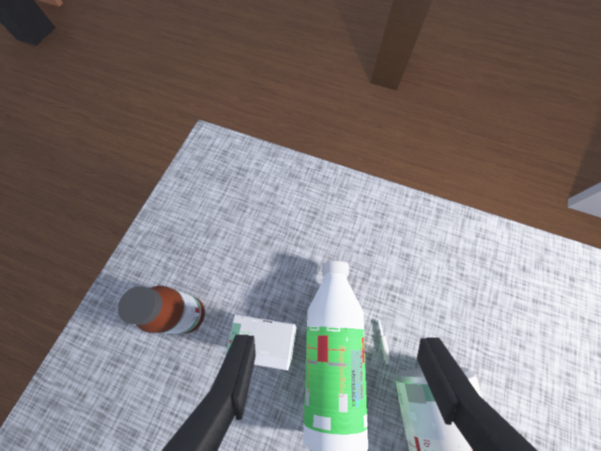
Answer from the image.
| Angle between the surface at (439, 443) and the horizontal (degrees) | 35 deg |
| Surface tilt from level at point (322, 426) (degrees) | 28 deg |
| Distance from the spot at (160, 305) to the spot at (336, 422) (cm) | 18.3 cm |
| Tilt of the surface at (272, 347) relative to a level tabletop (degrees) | 0 deg |
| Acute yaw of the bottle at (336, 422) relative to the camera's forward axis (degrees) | 2 deg |
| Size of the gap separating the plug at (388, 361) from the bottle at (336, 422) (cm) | 2.8 cm |
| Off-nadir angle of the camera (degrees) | 21 deg |
